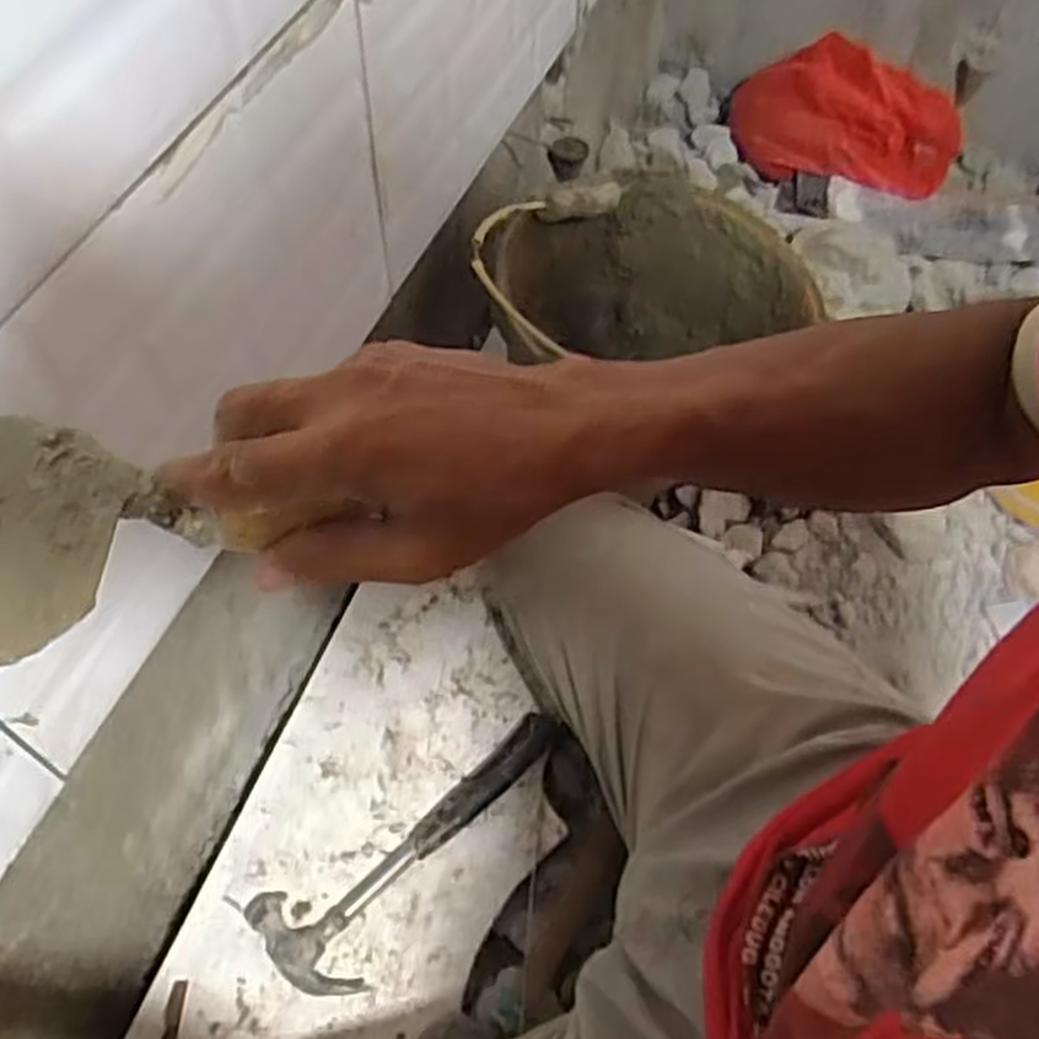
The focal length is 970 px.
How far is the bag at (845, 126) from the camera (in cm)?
121.3
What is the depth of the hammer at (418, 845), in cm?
73.7
